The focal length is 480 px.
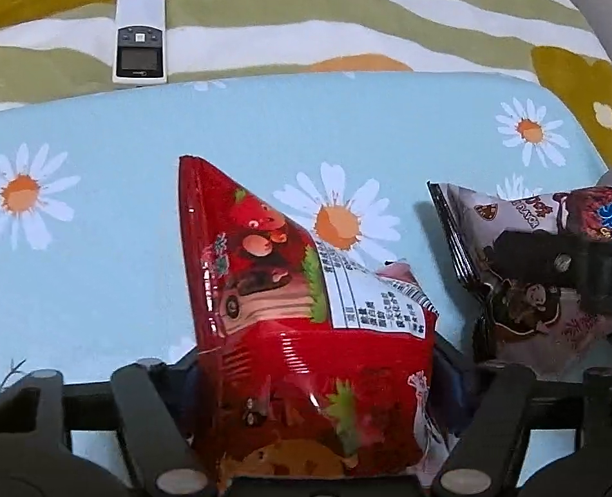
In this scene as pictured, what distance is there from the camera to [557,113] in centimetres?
24.8

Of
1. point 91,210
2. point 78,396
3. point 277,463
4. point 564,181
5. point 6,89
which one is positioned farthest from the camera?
point 6,89

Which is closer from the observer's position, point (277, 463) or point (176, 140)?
point (277, 463)

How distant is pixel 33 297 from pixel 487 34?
57.1 centimetres

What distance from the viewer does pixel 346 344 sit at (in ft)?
0.380

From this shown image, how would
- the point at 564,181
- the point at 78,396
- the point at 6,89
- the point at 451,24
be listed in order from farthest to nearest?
the point at 451,24 > the point at 6,89 > the point at 564,181 > the point at 78,396

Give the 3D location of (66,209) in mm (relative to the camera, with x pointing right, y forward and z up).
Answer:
(-95, 172, 15)

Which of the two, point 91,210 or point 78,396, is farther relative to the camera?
point 91,210

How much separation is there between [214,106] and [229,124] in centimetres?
1.2

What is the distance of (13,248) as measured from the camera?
16.7 centimetres

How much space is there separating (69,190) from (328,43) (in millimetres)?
329

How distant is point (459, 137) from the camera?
0.719ft

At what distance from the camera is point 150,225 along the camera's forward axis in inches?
6.88

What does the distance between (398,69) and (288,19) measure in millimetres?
120

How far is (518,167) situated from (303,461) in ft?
0.601

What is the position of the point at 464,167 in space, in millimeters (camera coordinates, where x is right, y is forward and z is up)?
(75, 215, 38)

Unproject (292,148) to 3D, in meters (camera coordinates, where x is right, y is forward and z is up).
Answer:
(-0.006, 0.199, 0.042)

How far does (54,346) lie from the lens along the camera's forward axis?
0.522 ft

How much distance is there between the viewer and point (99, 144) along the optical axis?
0.183m

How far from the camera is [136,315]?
16.1 cm

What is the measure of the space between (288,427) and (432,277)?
4.16 inches

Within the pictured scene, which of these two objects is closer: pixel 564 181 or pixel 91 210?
pixel 91 210

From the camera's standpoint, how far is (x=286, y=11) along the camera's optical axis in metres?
0.439
